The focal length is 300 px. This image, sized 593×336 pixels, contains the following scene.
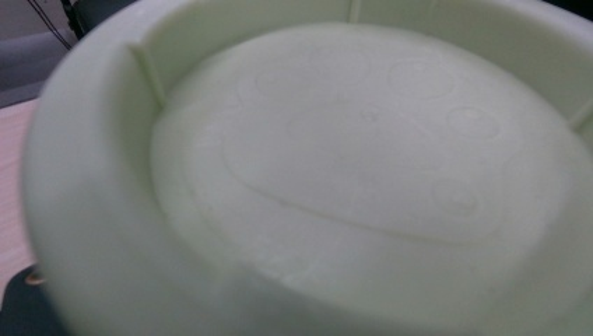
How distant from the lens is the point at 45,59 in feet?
4.52

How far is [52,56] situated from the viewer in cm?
140.1

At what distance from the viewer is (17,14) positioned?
1.23 meters

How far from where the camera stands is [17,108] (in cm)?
40.0

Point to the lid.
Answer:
(336, 161)

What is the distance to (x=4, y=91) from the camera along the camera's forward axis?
1.26m

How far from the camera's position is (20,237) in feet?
0.96

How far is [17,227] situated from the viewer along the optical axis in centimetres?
29.8

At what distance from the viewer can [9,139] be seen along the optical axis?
0.37 meters
